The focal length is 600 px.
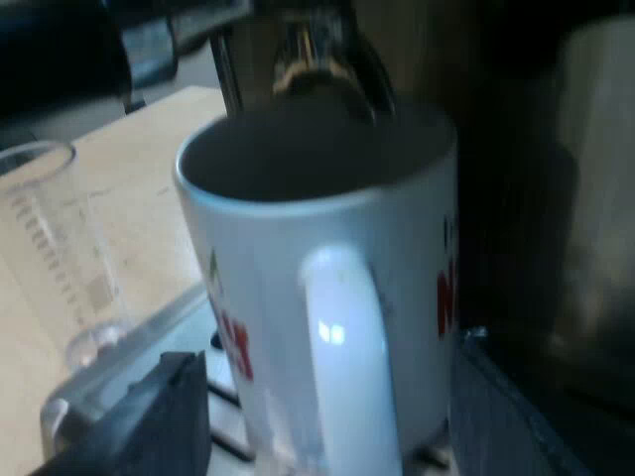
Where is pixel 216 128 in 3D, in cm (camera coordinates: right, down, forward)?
(-3.3, -3.7, 18.5)

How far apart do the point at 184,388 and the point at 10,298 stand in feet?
1.116

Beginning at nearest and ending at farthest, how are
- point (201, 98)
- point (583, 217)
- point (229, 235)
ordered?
point (229, 235) → point (583, 217) → point (201, 98)

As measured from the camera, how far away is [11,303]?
390 mm

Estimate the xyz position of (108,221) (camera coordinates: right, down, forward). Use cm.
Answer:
(-16.7, -2.1, 46.7)

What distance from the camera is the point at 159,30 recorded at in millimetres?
132

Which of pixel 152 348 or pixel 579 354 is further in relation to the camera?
pixel 152 348

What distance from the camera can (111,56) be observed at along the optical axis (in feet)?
0.417

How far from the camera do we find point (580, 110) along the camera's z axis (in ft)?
0.561

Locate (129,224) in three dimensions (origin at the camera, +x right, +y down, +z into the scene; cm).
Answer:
(-14.9, -1.8, 46.0)

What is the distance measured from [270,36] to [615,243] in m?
0.142

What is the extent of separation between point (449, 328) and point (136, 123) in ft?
1.762

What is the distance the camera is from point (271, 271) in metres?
0.148

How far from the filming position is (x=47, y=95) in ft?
0.400

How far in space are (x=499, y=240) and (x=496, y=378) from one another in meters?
0.117

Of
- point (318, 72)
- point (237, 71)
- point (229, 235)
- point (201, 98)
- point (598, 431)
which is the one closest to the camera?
point (598, 431)

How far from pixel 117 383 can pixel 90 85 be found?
14.5cm

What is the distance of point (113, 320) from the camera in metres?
0.330

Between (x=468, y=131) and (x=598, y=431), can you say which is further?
(x=468, y=131)

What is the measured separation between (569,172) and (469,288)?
0.214 feet

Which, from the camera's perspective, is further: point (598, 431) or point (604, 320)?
point (604, 320)

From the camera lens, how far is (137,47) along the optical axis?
0.130 meters

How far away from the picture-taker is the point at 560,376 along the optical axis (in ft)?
0.715
